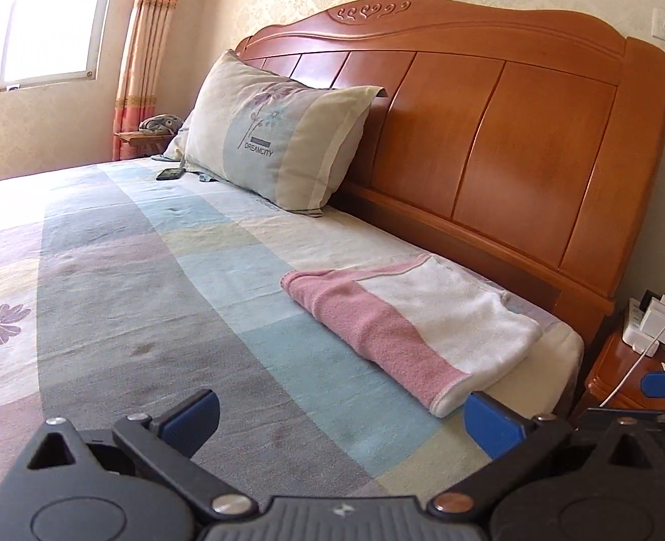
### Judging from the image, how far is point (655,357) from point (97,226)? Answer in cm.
108.5 cm

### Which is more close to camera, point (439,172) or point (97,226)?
point (97,226)

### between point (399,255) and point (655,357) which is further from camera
point (399,255)

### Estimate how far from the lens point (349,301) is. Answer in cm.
45.4 cm

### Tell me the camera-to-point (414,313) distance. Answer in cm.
44.7 cm

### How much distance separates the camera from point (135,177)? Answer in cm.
114.0 cm

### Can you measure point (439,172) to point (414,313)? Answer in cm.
45.5 cm

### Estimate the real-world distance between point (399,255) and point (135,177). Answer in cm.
94.6 cm

